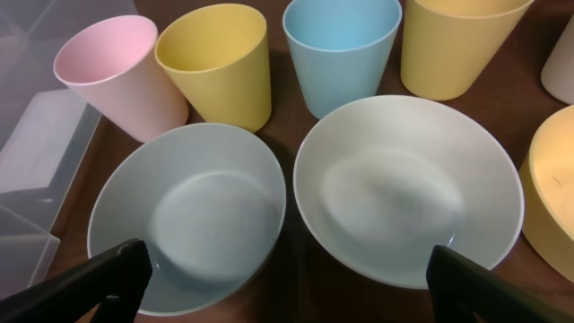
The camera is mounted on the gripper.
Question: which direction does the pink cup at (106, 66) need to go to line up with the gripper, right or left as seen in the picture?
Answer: Right

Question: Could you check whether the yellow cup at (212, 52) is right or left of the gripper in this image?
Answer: Left

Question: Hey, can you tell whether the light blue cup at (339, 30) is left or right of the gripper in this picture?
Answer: Right

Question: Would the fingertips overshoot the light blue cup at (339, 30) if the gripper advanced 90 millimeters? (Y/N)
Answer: N

